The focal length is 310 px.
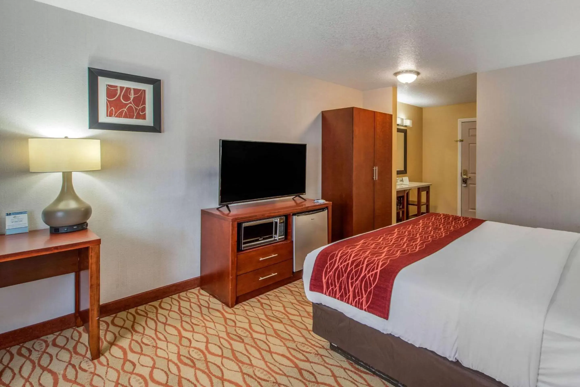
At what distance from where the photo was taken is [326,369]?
1973 millimetres

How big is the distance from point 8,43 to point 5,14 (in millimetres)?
194

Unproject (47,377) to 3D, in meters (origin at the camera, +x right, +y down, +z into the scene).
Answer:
(-1.48, 1.12, 1.90)

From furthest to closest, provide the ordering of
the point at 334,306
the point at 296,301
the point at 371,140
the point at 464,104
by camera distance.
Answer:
the point at 464,104, the point at 371,140, the point at 296,301, the point at 334,306

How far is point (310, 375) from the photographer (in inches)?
75.6

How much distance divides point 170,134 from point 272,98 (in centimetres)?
139

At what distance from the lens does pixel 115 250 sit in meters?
2.67

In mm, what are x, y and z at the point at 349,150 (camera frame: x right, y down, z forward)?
(783, -577, 4141)

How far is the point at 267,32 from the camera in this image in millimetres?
2760

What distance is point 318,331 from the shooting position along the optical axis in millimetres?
2146

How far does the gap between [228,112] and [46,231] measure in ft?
6.35

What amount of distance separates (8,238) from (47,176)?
0.51 metres

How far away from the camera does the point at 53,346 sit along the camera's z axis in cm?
222

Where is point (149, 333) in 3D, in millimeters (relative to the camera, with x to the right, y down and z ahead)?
(-1071, 1069, 2373)

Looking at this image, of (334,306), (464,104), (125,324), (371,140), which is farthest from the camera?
(464,104)

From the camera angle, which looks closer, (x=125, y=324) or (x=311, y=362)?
(x=311, y=362)

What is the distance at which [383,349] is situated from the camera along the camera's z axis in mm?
1775

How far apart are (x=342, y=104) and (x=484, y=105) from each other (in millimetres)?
1865

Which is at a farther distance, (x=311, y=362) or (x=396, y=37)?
(x=396, y=37)

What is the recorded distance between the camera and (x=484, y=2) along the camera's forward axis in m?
2.21

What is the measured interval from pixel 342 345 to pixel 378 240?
0.78m

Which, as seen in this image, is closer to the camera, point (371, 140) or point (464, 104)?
point (371, 140)

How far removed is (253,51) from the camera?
128 inches
